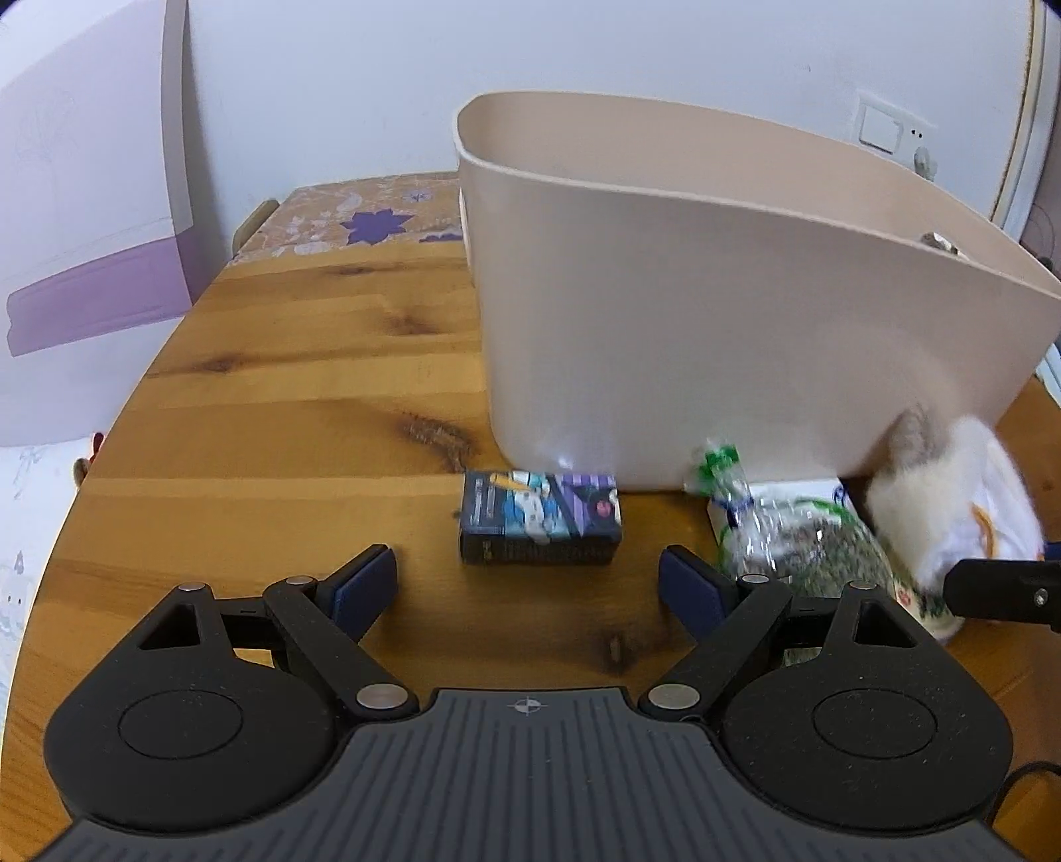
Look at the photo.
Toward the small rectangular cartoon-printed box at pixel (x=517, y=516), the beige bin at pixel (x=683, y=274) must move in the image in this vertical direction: down.
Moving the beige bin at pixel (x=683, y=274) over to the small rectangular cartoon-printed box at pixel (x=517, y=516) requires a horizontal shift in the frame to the left.
